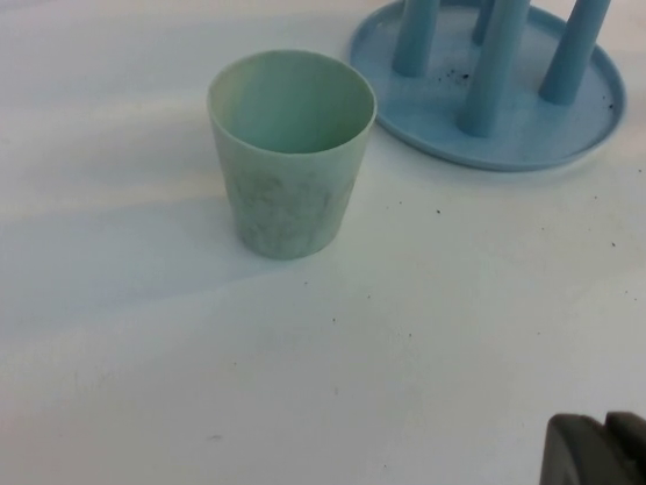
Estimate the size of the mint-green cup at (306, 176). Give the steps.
Physical size ≈ 10.5 cm
Edges: (280, 50), (322, 248)
Size in pixels = √((322 − 280)² + (248 − 50)²) = 202 px
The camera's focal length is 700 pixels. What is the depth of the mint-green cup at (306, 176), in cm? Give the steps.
Depth = focal length × physical size / size in pixels = 700 × 10.5 / 202 = 36.4 cm
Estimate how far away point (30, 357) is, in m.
0.344
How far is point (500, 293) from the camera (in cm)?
38.2
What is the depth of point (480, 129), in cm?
45.6
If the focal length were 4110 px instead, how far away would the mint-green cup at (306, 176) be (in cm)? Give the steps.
Depth = focal length × physical size / size in pixels = 4110 × 10.5 / 202 = 213.6 cm
